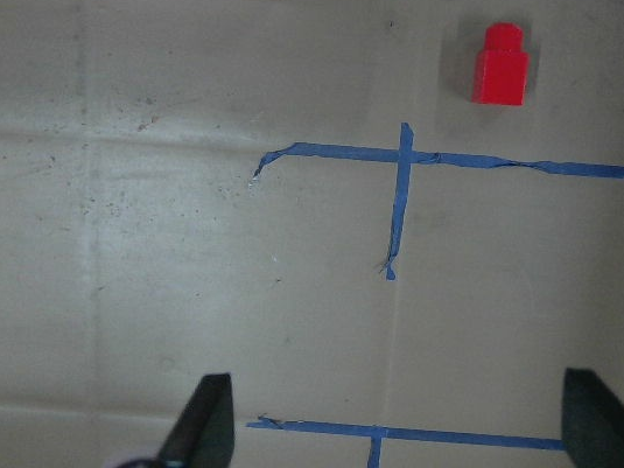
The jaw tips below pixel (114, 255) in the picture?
yep
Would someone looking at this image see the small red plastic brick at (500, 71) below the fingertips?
nope
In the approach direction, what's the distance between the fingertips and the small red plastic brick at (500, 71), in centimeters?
23.7 centimeters
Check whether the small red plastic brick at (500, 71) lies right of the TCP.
yep
